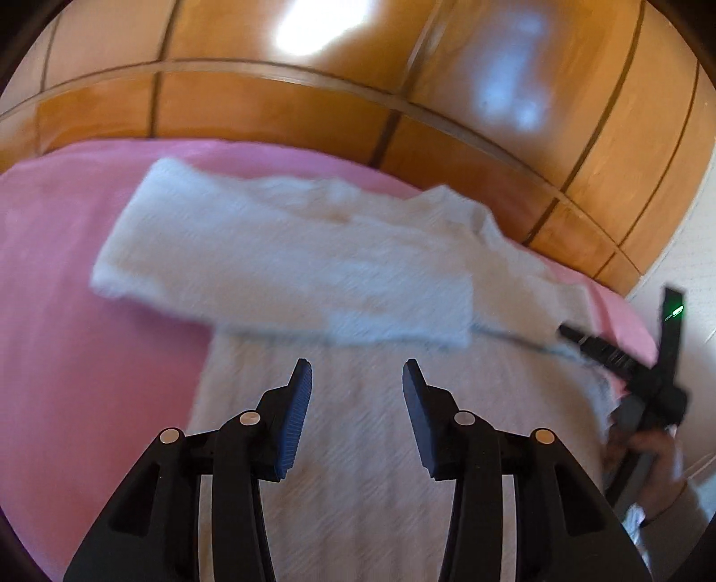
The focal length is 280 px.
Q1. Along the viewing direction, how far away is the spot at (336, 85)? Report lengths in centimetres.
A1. ~31.9 centimetres

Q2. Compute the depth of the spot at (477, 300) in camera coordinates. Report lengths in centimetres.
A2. ~23.8 centimetres

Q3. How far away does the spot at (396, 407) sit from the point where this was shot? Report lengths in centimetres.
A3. ~14.6 centimetres

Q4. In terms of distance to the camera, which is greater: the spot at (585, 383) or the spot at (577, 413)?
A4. The spot at (585, 383)

